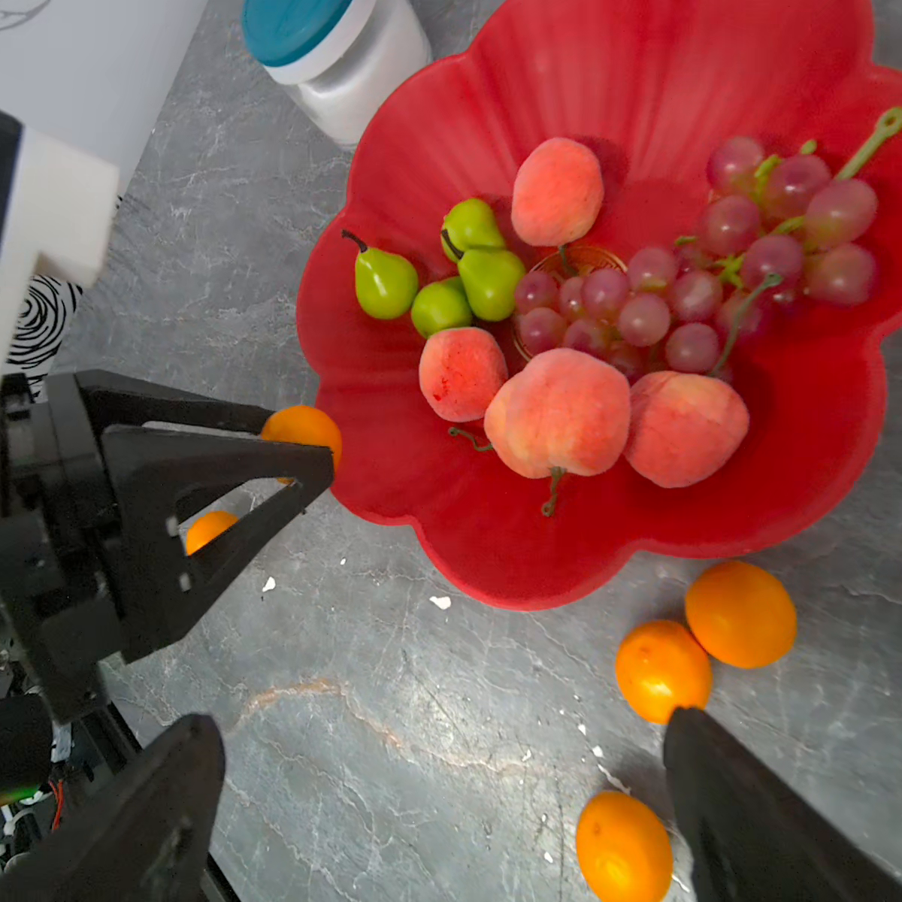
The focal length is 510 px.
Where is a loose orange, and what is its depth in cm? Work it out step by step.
Pixel: (661, 670)
Edge pixels: (619, 688), (706, 651)
Size in the image = √((706 - 619)² + (688 - 651)²) = 95 px
True size ≈ 3.2 cm
Distance from the camera = focal length × true size / size in the image = 510 × 3.2 / 95 = 17.2 cm
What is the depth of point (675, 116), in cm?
22.0
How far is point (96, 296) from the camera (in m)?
0.472
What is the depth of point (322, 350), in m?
0.254
